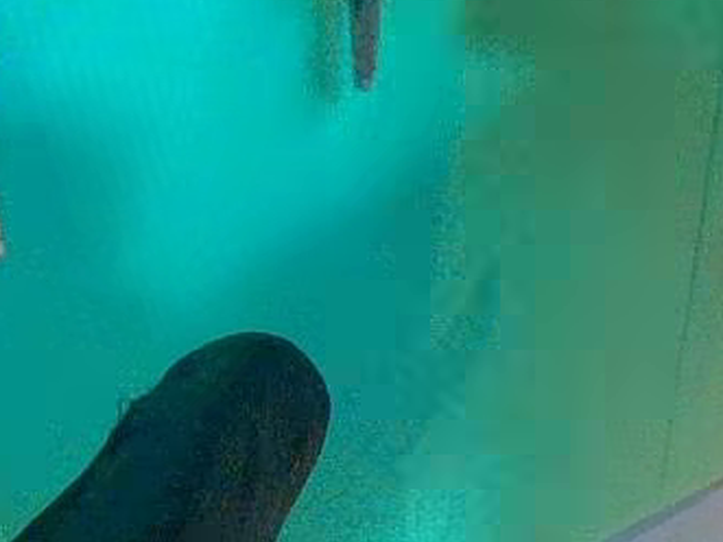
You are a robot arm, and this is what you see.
The 3D distance between pixel (88, 173) and pixel (486, 175) comes to 4.1 inches.
In this photo, of pixel (335, 160) and pixel (597, 149), the more distant one is pixel (597, 149).
The range offset of pixel (486, 175) beyond pixel (88, 173) is 2.0 inches.
The z-distance from the camera to pixel (433, 237) is 9.8 inches.
The range from the camera to pixel (357, 167) is 9.0 inches.
The actual distance between pixel (357, 167) and pixel (597, 149) is close to 3.1 inches.
